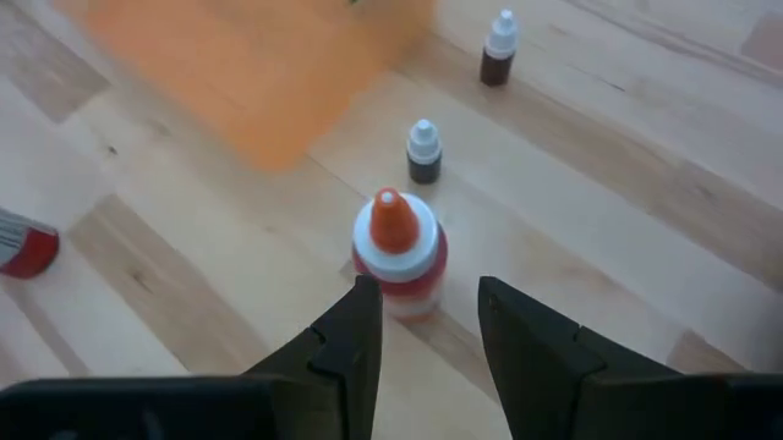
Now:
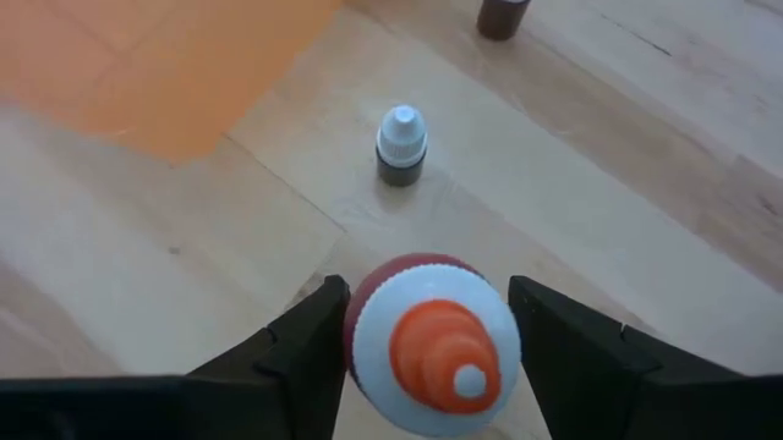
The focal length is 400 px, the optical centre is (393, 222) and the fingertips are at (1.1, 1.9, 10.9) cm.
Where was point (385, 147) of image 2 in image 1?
[413, 149]
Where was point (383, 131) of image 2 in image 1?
[411, 138]
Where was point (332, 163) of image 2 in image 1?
[377, 170]
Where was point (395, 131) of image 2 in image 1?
[419, 135]
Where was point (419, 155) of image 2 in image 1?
[436, 155]
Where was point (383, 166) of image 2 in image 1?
[413, 167]
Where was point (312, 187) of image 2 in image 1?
[363, 186]
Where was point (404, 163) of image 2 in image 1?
[426, 160]
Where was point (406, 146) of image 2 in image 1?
[427, 146]
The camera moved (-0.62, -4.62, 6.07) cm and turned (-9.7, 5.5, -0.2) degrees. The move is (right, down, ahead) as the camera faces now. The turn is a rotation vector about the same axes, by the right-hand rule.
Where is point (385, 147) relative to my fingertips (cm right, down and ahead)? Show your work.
Match in image 1: (413, 149)
Lens distortion: small
Without the rotation = (413, 149) rotated by (9.7, -5.5, 0.2) degrees = (375, 76)
Shift in y = 76 − 147 = -71 px
Pixels from centre = 76 − 222 = -146 px
Depth = (focal length × move down − pixels from centre × move ahead) / shift = (400 × (-4.62) − (-146) × 6.07) / (-71) = (-1848 − (-886.22)) / (-71) = -961.78 / (-71) = 13.5 cm
Right of the camera = (x − centre x) × depth / focal length = (385 − 393) × 13.5 / 400 = -0.3 cm
Down from the camera = (y − centre y) × depth / focal length = (147 − 222) × 13.5 / 400 = -2.5 cm
From the fingertips = (right, down, depth) − fingertips = (-0.3, -2.5, 13.5) − (1.1, 1.9, 10.9) = (-1.4, -4.4, 2.6) cm
Between the fingers? no
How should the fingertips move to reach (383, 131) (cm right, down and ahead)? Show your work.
Match in image 1: (411, 138)
Lens distortion: small
Without the rotation = (411, 138) rotated by (9.7, -5.5, 0.2) degrees = (373, 64)
Shift in y = 64 − 131 = -67 px
Pixels from centre = 64 − 222 = -158 px
Depth = (focal length × move down − pixels from centre × move ahead) / shift = (400 × (-4.62) − (-158) × 6.07) / (-67) = (-1848 − (-959.06)) / (-67) = -888.94 / (-67) = 13.3 cm
Right of the camera = (x − centre x) × depth / focal length = (383 − 393) × 13.3 / 400 = -0.3 cm
Down from the camera = (y − centre y) × depth / focal length = (131 − 222) × 13.3 / 400 = -3.0 cm
From the fingertips = (right, down, depth) − fingertips = (-0.3, -3.0, 13.3) − (1.1, 1.9, 10.9) = (-1.4, -4.9, 2.4) cm
Between the fingers? no
